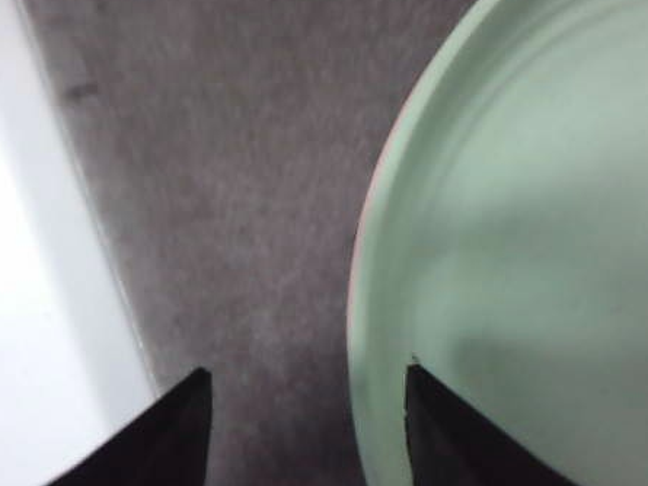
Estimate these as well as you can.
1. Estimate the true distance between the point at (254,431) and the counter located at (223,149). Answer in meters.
Looks like 0.077 meters.
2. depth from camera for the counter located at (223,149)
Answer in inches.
6.9 inches or so.
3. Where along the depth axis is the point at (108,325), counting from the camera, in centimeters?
Depth: 17.4 centimeters.
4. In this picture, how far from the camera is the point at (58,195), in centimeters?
Somewhere near 17.1 centimeters.
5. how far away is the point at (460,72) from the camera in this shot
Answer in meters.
It's 0.168 meters away.
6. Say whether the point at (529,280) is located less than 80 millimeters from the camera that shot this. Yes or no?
No
